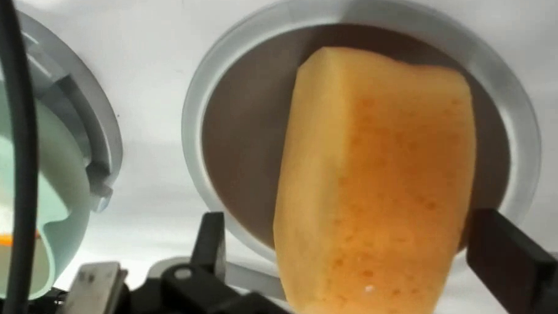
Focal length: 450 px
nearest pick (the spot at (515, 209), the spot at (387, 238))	The spot at (387, 238)
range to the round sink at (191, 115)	9 inches
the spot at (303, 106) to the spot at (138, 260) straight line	7 inches
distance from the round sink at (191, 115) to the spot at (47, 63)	3 inches
